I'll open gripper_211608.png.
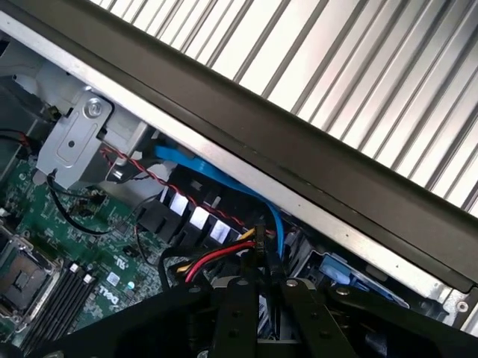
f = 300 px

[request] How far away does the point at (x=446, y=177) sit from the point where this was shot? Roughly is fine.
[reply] Somewhere near 12 in.
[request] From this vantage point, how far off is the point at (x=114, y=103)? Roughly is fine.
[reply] About 10 in from the camera.
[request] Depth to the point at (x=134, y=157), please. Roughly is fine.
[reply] About 8 in.
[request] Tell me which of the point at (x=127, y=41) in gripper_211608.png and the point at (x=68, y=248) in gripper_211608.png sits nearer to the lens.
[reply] The point at (x=127, y=41) in gripper_211608.png is nearer.
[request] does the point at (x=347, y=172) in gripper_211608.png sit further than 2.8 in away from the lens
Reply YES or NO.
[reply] YES.
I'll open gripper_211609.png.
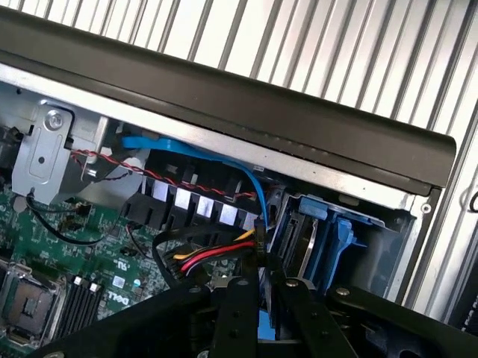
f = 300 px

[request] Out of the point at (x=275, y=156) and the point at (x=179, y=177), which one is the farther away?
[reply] It would be the point at (x=179, y=177).
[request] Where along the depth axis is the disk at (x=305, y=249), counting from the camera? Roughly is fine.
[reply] Somewhere near 7 in.
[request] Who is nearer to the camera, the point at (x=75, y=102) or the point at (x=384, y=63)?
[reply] The point at (x=75, y=102), by the look of it.
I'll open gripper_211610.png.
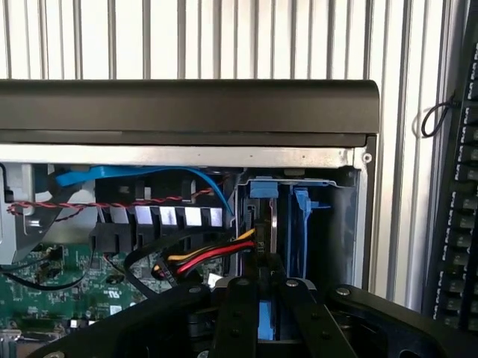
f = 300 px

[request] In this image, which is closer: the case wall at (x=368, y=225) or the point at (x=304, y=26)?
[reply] The case wall at (x=368, y=225), by the look of it.
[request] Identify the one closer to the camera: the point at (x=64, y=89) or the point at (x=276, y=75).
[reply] Closer: the point at (x=64, y=89)
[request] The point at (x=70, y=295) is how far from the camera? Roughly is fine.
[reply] About 13 in from the camera.
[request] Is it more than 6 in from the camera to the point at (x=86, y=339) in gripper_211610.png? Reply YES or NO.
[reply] NO.
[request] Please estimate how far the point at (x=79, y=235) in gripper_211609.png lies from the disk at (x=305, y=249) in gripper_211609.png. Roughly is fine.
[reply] 11 in or so.
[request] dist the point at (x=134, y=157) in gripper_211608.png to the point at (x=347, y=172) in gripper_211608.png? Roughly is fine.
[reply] It comes to 5 in.
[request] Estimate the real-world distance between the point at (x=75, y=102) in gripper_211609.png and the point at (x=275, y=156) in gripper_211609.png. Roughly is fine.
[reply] approx 5 in
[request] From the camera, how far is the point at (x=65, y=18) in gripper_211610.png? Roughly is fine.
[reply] Approximately 13 in.
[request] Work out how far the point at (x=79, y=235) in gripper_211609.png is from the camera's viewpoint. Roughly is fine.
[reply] It's 14 in away.
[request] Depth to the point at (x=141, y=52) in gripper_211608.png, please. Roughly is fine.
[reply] About 7 in from the camera.
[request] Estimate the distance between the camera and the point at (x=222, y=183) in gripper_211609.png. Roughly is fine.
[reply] It's roughly 9 in from the lens.
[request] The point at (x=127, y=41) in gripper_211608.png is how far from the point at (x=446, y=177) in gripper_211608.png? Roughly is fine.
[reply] 13 in
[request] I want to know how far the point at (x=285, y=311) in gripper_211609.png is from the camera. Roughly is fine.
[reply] It's about 4 in away.
